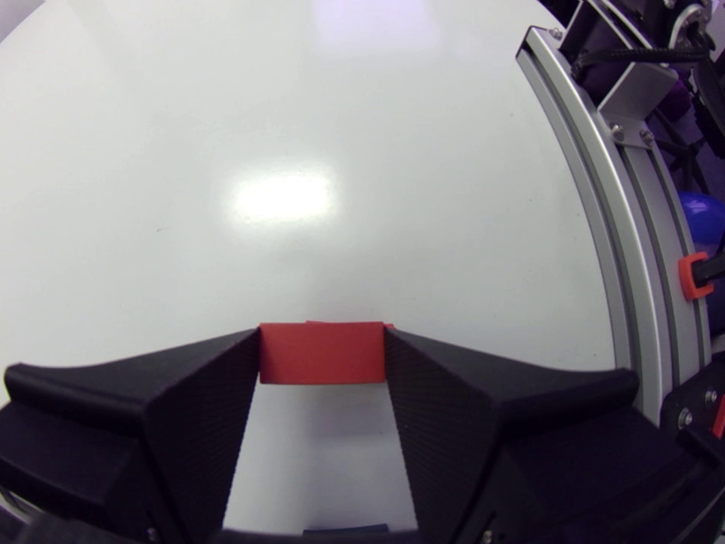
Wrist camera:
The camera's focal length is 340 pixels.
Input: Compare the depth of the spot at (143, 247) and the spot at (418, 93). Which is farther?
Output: the spot at (418, 93)
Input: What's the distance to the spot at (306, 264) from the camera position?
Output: I'd estimate 17.2 centimetres.
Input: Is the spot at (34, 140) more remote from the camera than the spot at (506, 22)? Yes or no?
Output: no
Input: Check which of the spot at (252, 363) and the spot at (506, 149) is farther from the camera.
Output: the spot at (506, 149)
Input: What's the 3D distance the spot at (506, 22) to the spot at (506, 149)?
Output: Looks like 17.7 centimetres.
